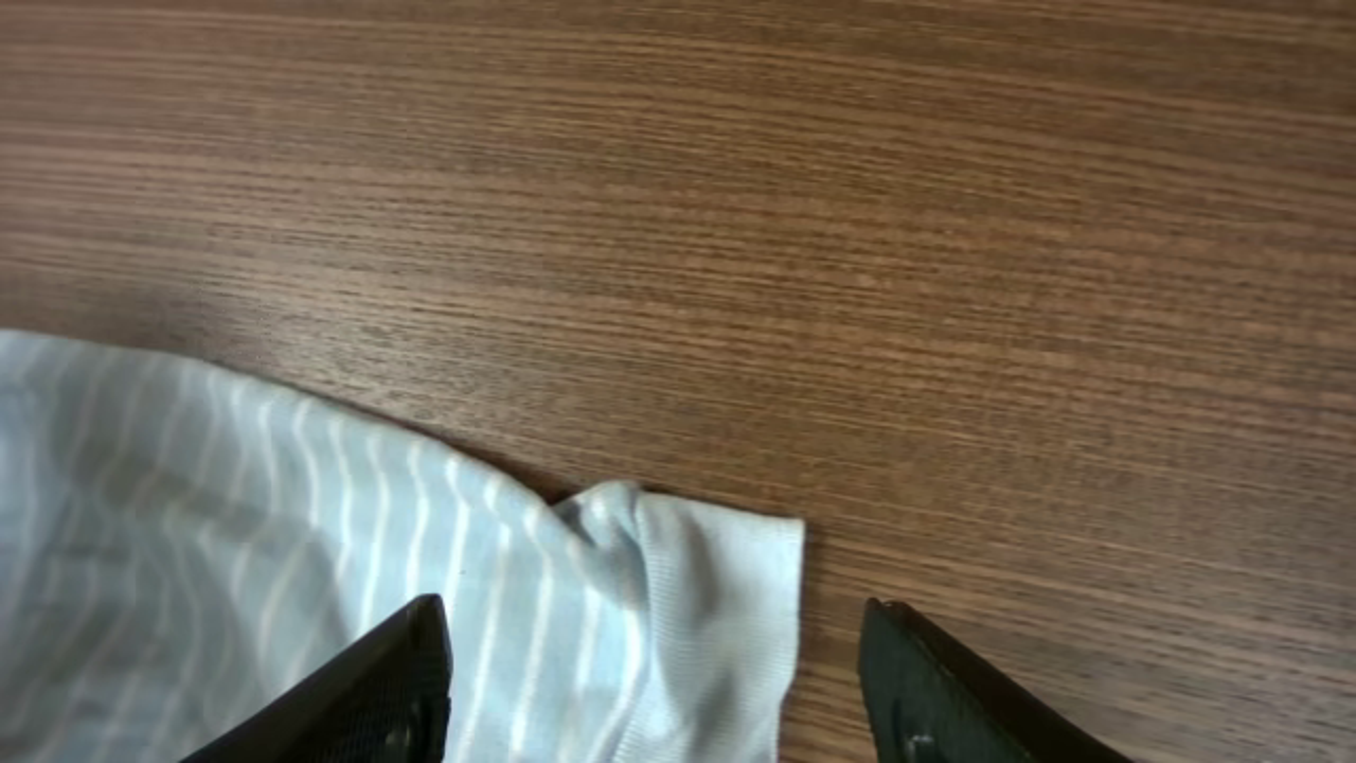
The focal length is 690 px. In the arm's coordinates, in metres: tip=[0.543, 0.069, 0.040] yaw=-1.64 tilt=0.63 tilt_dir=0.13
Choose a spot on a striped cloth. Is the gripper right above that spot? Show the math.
Striped cloth: pixel (234, 518)
Going straight down, the gripper lands at: (704, 592)
Gap right in the picture ≈ -0.112 m
Gap up in the picture ≈ 0.013 m
Picture right, in the arm's axes = (cos(yaw), sin(yaw)) = (cos(-1.64), sin(-1.64)) = (-0.069, -0.998)
Picture up, in the arm's axes = (-sin(yaw), cos(yaw)) = (0.998, -0.069)
Move = gap right * picture right + gap up * picture up = -0.112 * (-0.069, -0.998) + 0.013 * (0.998, -0.069) = (0.021, 0.111) m
Goal = tip + move = (0.543, 0.069) + (0.021, 0.111) = (0.564, 0.180) m
Distance to move = sqrt(0.021^2 + 0.111^2) = 0.113 m
Lined up (within 0.02 m)? 0.113 >= 0.02, so no
